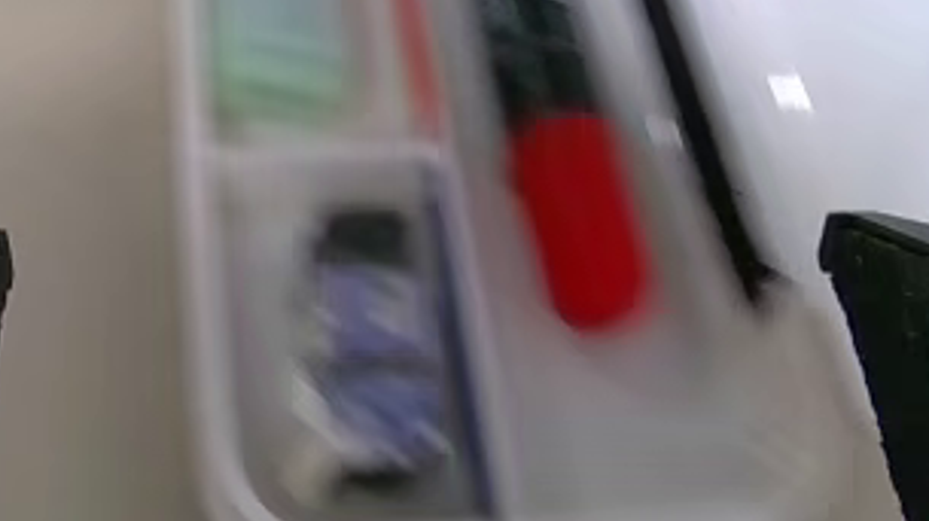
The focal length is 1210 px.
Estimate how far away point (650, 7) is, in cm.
23.6
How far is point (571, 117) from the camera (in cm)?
20.7
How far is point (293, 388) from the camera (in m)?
0.183
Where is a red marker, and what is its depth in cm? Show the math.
Position in the image: (568, 178)
Endpoints: (486, 50), (575, 27)
Span in pixels = √((575 - 486)² + (50 - 27)²) = 92 px
Actual span ≈ 1.6 cm
Depth = focal length × actual span / span in pixels = 1210 × 1.6 / 92 = 21.0 cm
